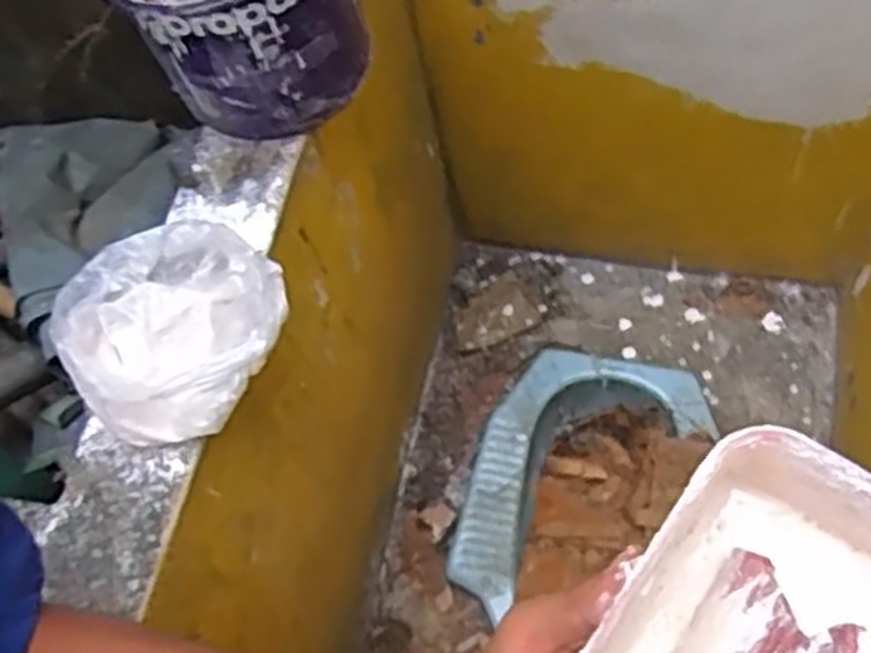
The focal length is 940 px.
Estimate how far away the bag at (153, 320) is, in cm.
69.1
